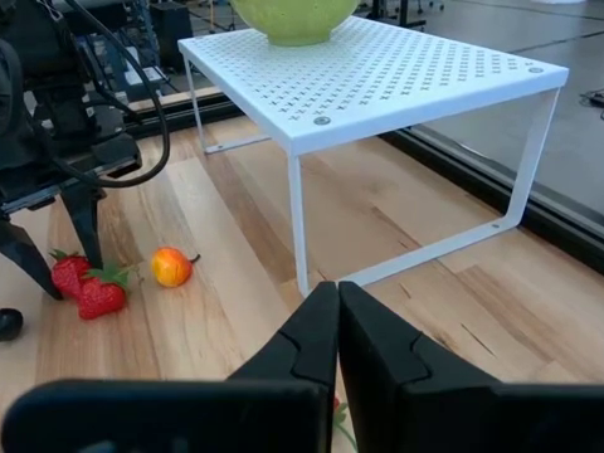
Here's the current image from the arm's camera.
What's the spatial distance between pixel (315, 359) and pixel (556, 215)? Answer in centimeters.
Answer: 36.1 cm
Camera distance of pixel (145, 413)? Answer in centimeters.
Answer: 3.5 cm
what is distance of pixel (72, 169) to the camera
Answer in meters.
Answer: 0.296 m
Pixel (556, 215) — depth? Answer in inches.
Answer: 13.8 in
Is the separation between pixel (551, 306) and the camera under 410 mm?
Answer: yep
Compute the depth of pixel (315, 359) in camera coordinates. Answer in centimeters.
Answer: 6.4 cm
